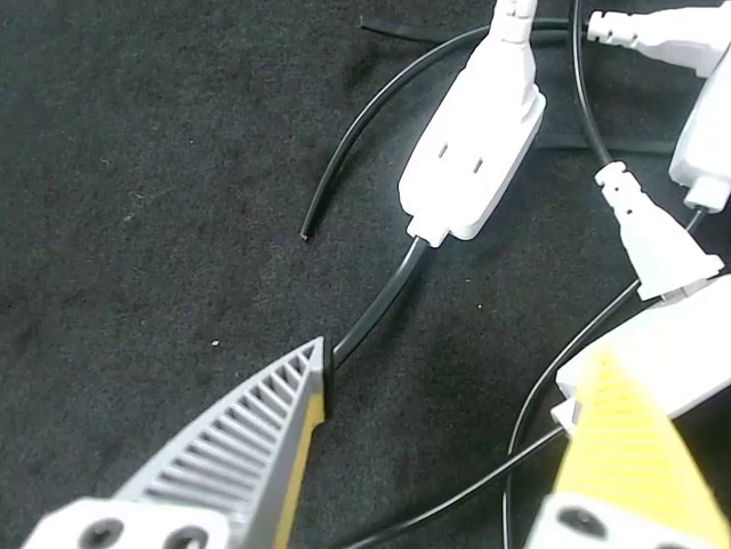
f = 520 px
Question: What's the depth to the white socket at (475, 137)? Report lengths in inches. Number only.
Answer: 6.3

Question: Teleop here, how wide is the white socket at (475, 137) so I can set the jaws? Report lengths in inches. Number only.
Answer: 1.2

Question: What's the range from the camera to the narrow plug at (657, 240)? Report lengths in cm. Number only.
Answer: 14.2

